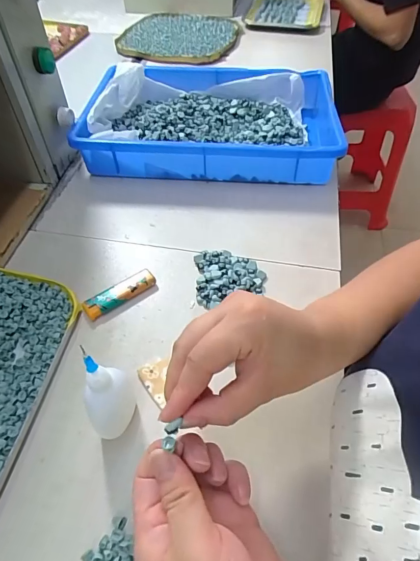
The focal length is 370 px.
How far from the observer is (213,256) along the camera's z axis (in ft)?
1.392

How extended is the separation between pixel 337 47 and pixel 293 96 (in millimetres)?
775

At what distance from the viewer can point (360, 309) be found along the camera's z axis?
0.269m

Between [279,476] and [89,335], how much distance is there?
213 millimetres

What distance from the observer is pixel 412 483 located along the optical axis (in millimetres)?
188

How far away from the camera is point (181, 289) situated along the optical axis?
40.3 cm

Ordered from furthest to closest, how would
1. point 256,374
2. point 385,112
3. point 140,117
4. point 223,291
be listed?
point 385,112 > point 140,117 > point 223,291 > point 256,374

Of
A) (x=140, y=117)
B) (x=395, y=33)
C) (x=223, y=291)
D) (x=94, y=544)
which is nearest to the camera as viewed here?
(x=94, y=544)

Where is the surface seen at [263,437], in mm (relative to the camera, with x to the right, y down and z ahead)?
(43, 127, 299)

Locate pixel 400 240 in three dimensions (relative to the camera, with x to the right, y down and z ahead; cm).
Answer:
(83.3, -17.5, 161.3)

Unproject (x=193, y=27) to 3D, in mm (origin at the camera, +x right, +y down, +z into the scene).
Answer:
(-42, -623, 908)

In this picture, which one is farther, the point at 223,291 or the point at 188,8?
the point at 188,8

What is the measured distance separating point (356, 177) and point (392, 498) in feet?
6.193

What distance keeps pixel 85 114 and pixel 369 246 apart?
4.579 ft

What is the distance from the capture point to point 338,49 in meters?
1.202

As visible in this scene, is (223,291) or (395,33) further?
(395,33)

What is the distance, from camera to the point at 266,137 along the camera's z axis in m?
0.541

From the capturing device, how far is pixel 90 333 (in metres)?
0.365

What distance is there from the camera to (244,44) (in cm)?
91.2

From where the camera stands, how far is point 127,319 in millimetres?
377

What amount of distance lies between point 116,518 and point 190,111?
55.1cm

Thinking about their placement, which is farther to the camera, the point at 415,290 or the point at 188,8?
the point at 188,8

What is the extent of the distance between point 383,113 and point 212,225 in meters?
1.135
